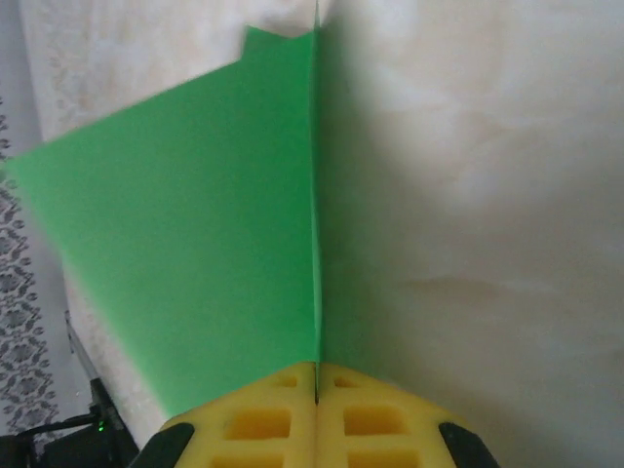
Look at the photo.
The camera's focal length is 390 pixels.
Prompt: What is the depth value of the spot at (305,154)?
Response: 9.9 centimeters

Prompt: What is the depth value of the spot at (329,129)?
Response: 10.2 centimeters

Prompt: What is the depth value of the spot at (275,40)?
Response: 11.2 centimeters

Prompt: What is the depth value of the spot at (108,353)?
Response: 39.8 centimeters

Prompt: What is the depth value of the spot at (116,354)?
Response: 36.8 centimeters

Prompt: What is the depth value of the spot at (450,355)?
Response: 8.4 centimeters

